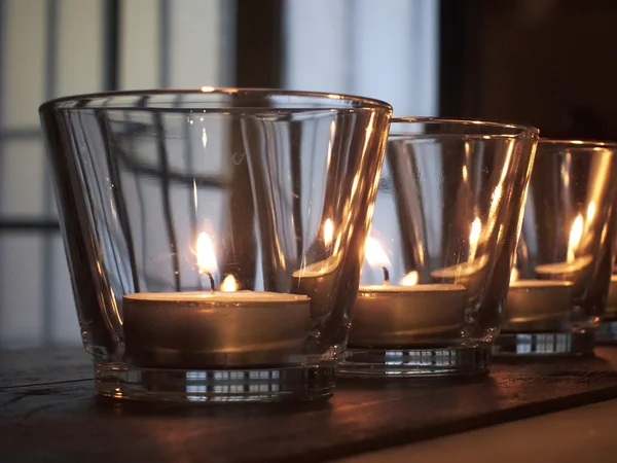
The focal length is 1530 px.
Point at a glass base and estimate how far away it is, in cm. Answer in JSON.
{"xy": [214, 384], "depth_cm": 31.0}
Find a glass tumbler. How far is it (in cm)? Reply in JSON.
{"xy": [216, 236], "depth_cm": 31.7}
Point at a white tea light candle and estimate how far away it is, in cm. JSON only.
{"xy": [213, 324], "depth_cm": 31.0}
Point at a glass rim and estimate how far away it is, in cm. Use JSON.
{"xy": [220, 90], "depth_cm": 31.5}
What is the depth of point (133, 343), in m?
0.315
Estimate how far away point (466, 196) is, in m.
0.372
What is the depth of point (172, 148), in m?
0.311
